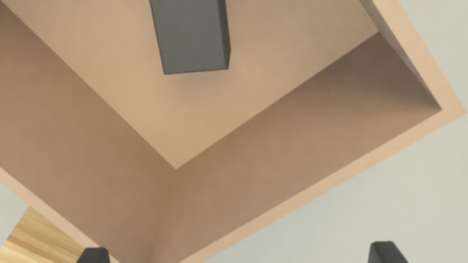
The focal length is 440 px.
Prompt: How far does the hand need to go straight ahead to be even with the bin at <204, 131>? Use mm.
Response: 79 millimeters.

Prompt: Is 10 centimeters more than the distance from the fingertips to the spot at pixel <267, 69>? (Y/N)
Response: Y.

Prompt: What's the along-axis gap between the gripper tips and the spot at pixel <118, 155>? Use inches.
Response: 2.3 inches.

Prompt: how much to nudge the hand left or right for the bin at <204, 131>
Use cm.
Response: Left by 1.4 centimeters.

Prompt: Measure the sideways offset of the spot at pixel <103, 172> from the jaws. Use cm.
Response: Left by 4.9 centimeters.

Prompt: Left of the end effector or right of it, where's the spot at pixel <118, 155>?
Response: Left.

